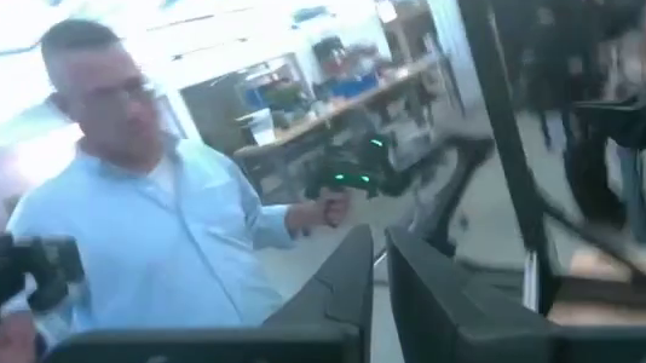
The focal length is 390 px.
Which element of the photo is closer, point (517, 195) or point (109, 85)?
point (109, 85)

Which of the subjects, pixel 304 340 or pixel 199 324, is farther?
pixel 199 324

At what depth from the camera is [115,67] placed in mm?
612

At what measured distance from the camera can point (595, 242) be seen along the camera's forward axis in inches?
28.36

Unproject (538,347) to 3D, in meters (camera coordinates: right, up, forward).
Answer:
(0.021, -0.016, 0.037)

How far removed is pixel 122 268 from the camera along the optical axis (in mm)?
612

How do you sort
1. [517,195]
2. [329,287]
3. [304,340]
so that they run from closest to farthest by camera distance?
[304,340] → [329,287] → [517,195]

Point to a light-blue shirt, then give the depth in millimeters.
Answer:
[145, 207], 652 millimeters

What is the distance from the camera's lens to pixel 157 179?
0.67m

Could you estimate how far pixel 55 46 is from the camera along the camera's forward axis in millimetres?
596

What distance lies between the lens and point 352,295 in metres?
0.07

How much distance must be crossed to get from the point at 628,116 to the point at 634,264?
0.36 metres

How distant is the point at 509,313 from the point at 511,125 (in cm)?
72.8

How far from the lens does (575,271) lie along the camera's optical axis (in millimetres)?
825

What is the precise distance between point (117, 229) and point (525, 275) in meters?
0.75

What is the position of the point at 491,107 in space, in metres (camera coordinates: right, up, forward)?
(0.308, 0.136, 0.702)

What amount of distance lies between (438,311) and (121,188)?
0.68 metres

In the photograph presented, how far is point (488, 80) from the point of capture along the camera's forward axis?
27.14 inches
